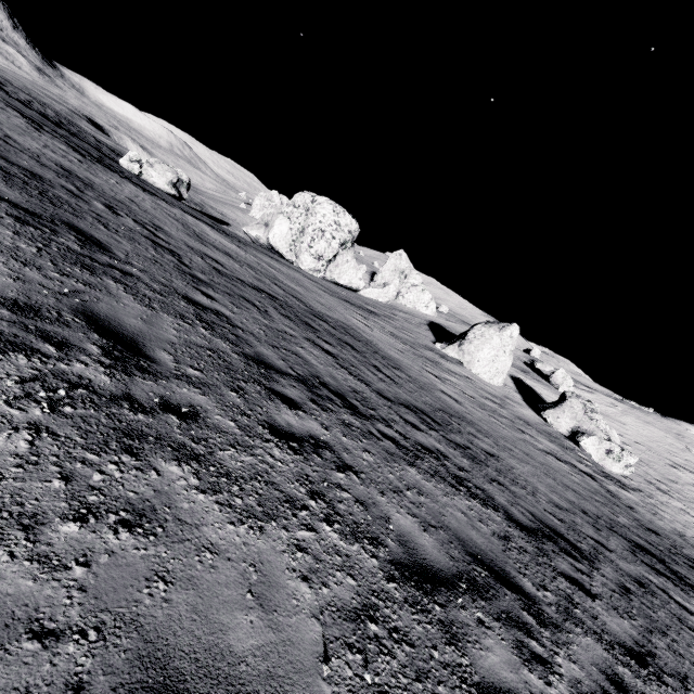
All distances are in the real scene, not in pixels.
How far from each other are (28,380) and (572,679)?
19.4 feet

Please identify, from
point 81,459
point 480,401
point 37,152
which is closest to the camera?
point 81,459

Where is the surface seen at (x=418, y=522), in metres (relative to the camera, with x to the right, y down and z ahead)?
(0.93, 2.29, 4.54)

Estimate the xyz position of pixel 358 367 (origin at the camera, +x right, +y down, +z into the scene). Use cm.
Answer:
(35, 62, 1070)

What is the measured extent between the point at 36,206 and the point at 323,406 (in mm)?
6876

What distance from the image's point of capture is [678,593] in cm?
890

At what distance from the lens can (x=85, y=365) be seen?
3395 millimetres

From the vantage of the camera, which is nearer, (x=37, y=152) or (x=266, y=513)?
(x=266, y=513)

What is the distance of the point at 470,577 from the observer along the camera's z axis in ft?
13.5

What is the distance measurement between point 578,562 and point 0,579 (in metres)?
8.67

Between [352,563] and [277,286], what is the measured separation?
13526 millimetres

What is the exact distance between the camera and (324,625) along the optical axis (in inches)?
97.2

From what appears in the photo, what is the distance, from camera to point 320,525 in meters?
3.36

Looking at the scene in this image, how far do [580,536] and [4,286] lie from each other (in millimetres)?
11872

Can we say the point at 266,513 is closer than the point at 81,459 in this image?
No

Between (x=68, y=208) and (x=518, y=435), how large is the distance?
18129 millimetres

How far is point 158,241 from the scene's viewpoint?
10297mm

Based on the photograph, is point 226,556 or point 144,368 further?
point 144,368

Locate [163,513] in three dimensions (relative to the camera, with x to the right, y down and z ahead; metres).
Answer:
(-1.32, 1.19, 2.48)

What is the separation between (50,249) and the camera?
5.36m

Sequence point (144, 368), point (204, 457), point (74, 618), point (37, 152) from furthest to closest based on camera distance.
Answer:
point (37, 152)
point (144, 368)
point (204, 457)
point (74, 618)

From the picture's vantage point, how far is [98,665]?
1.62m

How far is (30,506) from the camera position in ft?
6.69
